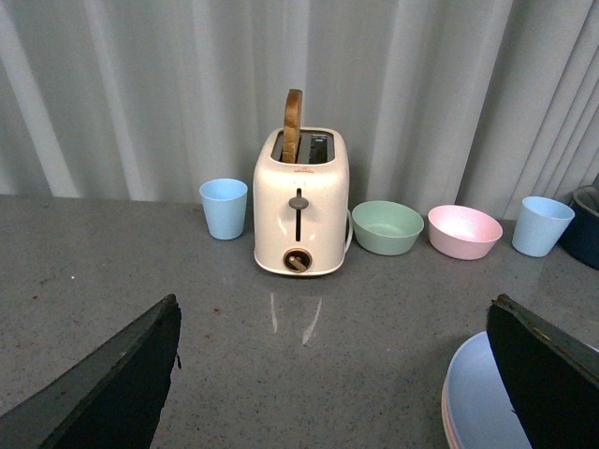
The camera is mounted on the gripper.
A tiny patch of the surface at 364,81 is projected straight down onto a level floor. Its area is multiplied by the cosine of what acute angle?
86°
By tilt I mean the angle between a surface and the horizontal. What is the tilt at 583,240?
87°
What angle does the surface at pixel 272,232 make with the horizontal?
87°
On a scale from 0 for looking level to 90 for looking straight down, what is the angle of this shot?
30°
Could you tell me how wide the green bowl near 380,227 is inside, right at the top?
0.12 metres
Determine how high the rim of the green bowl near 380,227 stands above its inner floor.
0.04 metres
